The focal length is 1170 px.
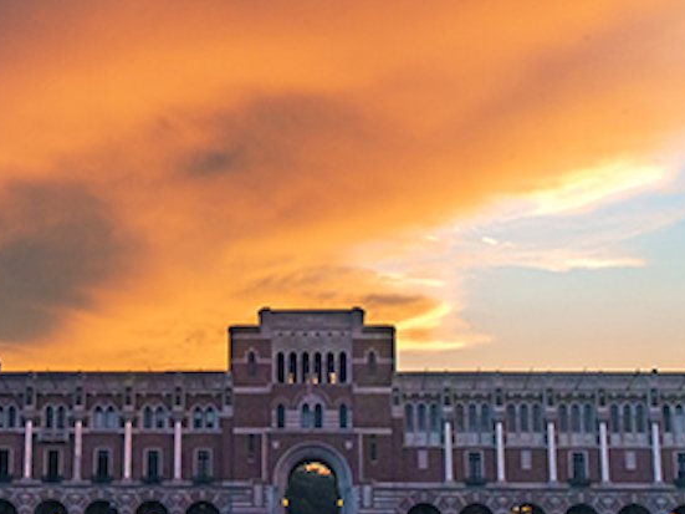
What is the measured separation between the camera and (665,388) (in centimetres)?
7469

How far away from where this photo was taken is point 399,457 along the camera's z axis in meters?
72.8

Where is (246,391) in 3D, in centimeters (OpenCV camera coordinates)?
(-595, 836, 7257)

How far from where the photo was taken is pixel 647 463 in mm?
73821

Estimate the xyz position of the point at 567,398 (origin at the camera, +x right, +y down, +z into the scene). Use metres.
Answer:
(14.30, 9.03, 74.80)

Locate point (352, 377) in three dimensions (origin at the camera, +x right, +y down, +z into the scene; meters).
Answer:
(0.61, 7.53, 72.91)

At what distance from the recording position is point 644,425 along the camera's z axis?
244 feet

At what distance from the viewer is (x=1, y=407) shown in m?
75.7

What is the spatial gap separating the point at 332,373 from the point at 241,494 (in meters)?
9.24

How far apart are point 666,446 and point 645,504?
3.96 metres

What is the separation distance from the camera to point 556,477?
242 ft

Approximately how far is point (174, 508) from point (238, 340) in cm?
1140

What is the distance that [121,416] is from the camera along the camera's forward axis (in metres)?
75.6

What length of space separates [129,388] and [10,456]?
28.7 feet

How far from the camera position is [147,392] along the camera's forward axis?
2986 inches

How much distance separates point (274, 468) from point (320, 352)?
25.1 ft

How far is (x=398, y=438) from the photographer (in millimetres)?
72941

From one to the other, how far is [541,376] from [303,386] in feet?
50.0
